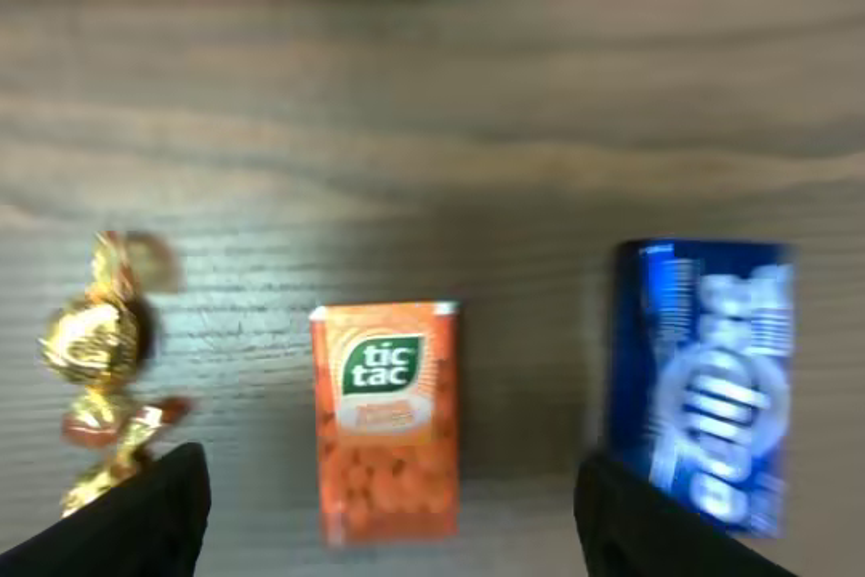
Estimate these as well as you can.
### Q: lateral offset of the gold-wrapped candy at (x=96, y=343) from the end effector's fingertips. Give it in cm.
Around 8.0 cm left.

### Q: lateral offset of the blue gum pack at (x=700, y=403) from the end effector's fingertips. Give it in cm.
Around 7.9 cm right.

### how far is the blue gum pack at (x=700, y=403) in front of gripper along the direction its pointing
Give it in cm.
Around 3.9 cm to go.

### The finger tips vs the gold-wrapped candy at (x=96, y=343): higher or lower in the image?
In the image, the finger tips appear lower than the gold-wrapped candy at (x=96, y=343).

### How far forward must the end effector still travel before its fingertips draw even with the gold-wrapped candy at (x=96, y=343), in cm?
It's 4.3 cm.

